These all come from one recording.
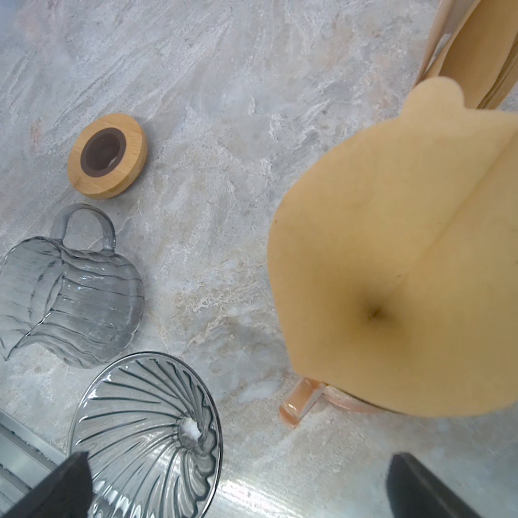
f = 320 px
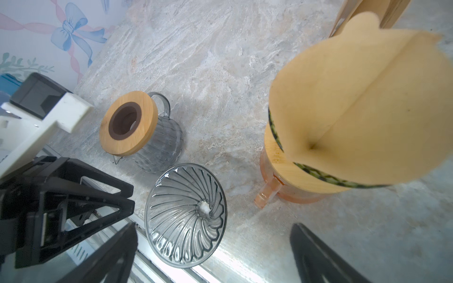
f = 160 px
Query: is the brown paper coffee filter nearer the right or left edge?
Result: Right
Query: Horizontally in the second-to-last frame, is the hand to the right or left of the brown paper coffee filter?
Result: Left
